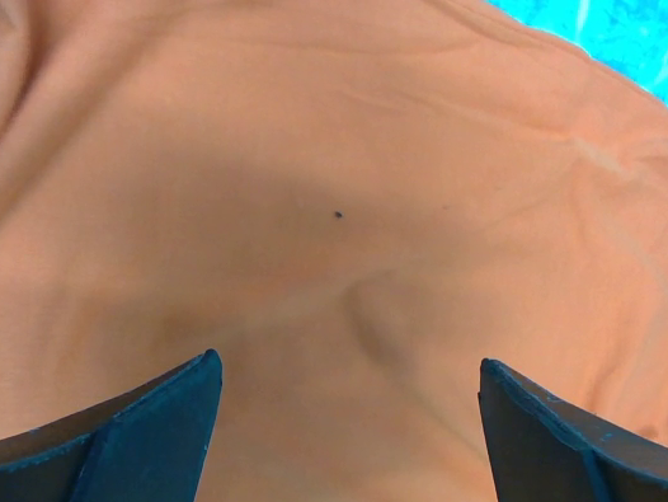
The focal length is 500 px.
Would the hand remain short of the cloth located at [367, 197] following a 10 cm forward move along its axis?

nope

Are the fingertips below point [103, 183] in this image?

yep

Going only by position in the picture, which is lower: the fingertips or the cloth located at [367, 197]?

the fingertips

